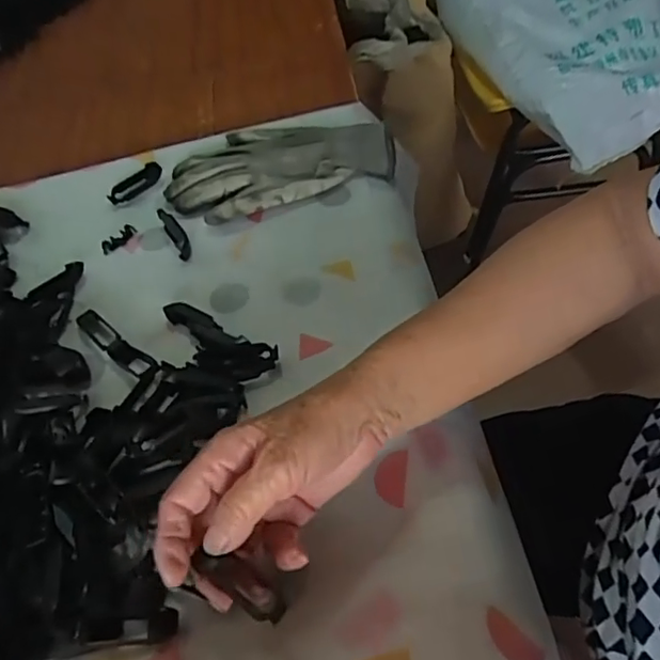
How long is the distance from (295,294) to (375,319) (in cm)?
6.7

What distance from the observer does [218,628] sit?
1.145 ft

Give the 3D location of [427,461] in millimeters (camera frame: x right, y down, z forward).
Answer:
(63, 84, 399)

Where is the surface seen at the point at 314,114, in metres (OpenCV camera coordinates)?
(-0.015, -0.218, 0.619)

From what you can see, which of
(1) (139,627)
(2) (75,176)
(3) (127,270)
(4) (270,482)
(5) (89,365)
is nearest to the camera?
(4) (270,482)

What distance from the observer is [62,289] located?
51.7cm

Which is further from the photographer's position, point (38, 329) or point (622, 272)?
point (38, 329)

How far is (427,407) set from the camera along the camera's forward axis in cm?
36.3

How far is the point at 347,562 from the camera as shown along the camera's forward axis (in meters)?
0.36

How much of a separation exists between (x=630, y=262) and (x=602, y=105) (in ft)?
1.73

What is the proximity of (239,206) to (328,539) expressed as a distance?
29.7cm

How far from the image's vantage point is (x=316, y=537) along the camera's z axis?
367mm

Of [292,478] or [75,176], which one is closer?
[292,478]

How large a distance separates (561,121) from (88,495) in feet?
2.41

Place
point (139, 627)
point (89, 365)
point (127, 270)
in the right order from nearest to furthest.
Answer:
1. point (139, 627)
2. point (89, 365)
3. point (127, 270)

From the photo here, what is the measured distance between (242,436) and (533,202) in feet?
2.86

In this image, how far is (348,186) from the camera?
1.842ft

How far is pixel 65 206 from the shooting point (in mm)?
582

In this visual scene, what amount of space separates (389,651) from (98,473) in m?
0.21

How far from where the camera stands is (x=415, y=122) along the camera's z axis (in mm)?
896

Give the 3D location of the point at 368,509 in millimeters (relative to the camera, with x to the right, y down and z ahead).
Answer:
(24, 110, 384)

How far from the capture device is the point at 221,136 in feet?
1.97

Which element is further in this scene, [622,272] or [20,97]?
[20,97]
